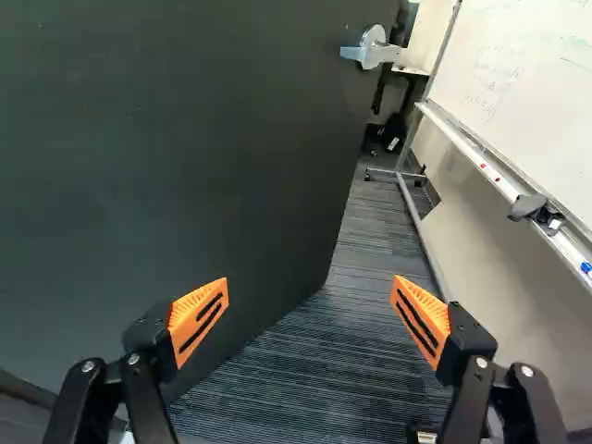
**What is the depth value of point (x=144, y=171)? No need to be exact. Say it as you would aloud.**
three hundred twenty millimetres

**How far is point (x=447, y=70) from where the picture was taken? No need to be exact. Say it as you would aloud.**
one thousand three hundred forty-two millimetres

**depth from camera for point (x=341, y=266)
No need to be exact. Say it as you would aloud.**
one thousand two hundred eighty-one millimetres

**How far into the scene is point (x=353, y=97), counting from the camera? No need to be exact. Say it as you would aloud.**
five hundred thirty-six millimetres

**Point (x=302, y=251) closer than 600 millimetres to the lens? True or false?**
false

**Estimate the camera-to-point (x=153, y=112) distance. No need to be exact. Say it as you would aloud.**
two hundred ninety millimetres

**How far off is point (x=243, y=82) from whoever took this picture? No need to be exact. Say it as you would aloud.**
three hundred forty-six millimetres

